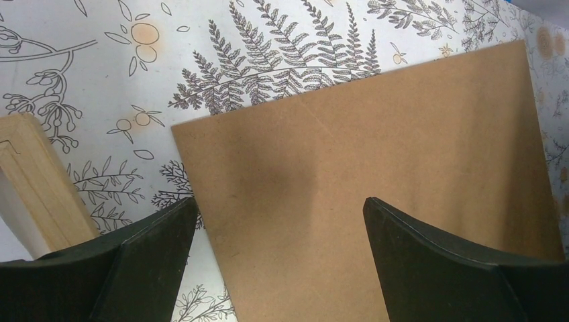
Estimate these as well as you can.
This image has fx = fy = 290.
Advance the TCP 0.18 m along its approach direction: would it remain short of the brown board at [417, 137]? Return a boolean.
False
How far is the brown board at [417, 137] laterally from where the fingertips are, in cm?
11.0 cm right or so.
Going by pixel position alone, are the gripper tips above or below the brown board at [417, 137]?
The gripper tips appear below the brown board at [417, 137] in the photo.
